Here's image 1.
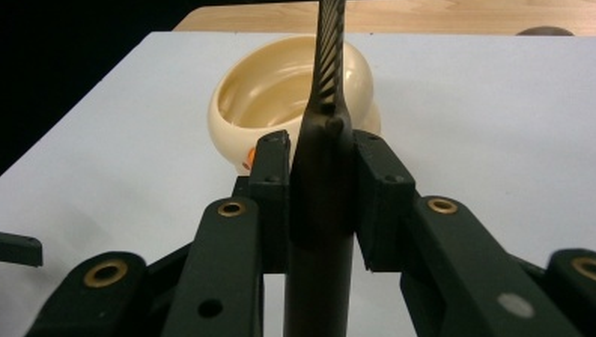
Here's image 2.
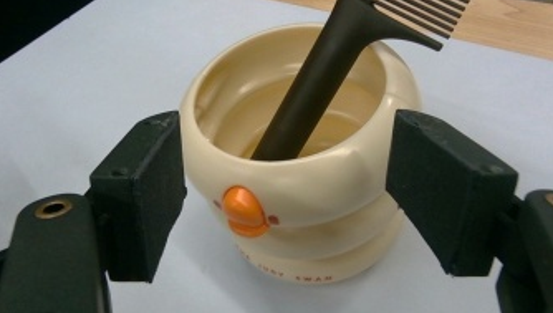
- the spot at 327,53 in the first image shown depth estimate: 9.0 cm
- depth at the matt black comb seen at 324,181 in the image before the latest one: 8.7 cm
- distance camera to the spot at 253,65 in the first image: 22.2 cm
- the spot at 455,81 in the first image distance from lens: 27.6 cm
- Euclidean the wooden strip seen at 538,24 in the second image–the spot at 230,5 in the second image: 28.8 cm
